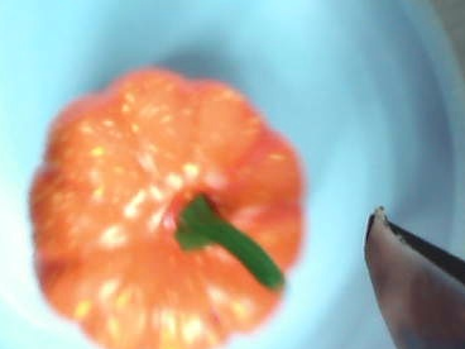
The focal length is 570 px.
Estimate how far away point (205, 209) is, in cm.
13.5
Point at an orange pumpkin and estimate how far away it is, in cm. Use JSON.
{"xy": [152, 288], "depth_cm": 13.8}
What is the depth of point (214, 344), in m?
0.14
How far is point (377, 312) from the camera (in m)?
0.19
